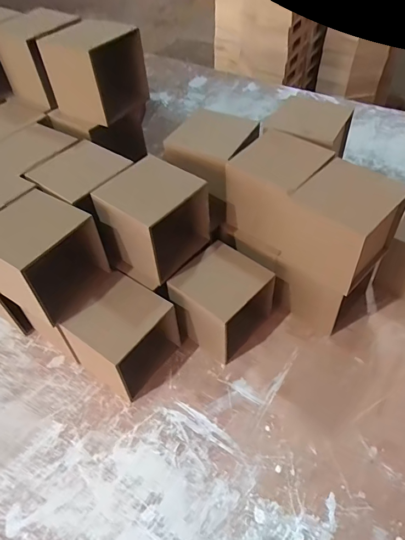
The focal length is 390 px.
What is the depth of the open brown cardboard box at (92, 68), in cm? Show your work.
Endpoints: (82, 20), (115, 122)
Real size ~ 16.9 cm
Size in the image = sqrt((115 - 82)**2 + (122 - 20)**2) = 107 px
Depth = focal length * real size / size in the image = 390 * 16.9 / 107 = 61.6 cm
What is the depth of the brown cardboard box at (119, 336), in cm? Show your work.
Endpoints: (78, 293), (162, 363)
Real size ~ 15.5 cm
Size in the image = sqrt((162 - 78)**2 + (363 - 293)**2) = 109 px
Depth = focal length * real size / size in the image = 390 * 15.5 / 109 = 55.5 cm
